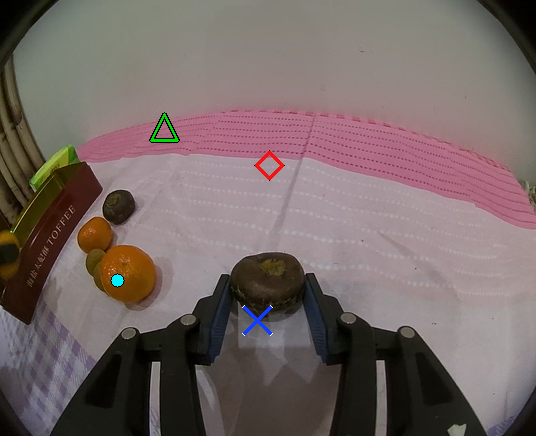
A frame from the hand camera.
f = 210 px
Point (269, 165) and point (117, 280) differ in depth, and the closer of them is point (117, 280).
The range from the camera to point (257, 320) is 0.113 m.
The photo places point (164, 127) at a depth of 0.328 m.
